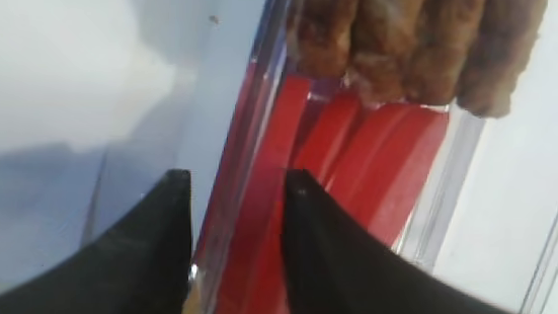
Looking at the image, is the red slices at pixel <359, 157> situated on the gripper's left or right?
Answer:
right
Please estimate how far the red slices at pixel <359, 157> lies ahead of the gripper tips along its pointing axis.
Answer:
2.4 cm
